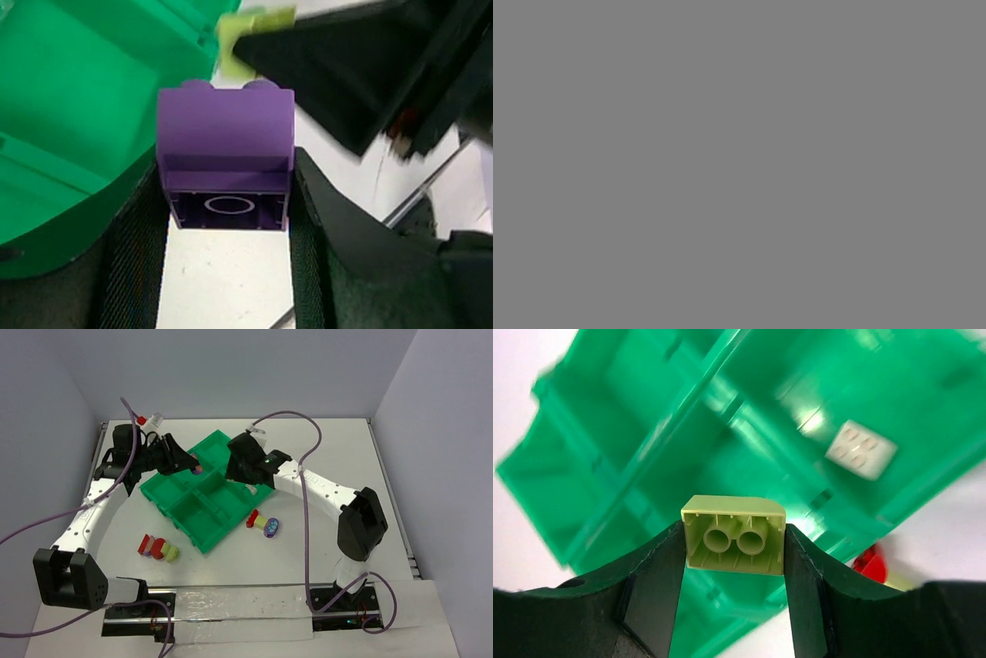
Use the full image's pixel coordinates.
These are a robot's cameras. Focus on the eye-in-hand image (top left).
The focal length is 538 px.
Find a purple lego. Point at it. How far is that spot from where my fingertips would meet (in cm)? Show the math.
Where the fingertips would meet: at (228, 152), depth ≈ 14.9 cm
Purple lego: at (225, 147), depth ≈ 12.0 cm
Ahead = object depth - fingertip depth = 12.0 - 14.9 = -2.9 cm
Right of the fingertips ≈ 0.0 cm
Down from the fingertips ≈ -0.5 cm
Total distance = √(ahead² + right² + down²) = √((-2.9)² + 0.0² + (-0.5)²) = 2.9 cm
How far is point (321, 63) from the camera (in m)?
0.24
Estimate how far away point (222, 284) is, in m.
0.47
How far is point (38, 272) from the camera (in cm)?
6.1
